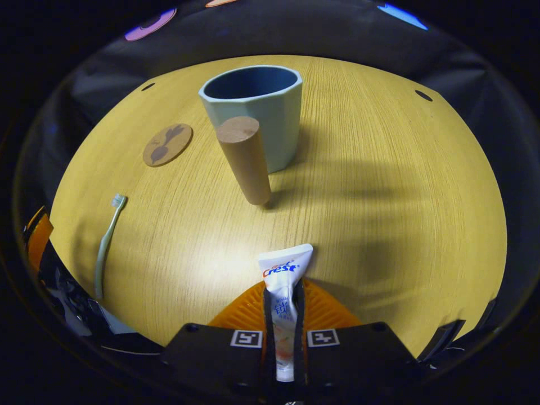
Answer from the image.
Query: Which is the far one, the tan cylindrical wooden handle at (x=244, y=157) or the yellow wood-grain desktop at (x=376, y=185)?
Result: yellow wood-grain desktop
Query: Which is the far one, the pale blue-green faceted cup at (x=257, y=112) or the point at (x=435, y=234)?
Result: point at (x=435, y=234)
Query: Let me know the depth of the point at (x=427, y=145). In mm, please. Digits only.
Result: 176
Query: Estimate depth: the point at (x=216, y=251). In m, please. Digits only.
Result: 0.147
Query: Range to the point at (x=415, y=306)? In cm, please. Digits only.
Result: 10.2
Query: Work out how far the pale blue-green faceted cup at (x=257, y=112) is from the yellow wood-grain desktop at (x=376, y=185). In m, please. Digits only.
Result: 0.135
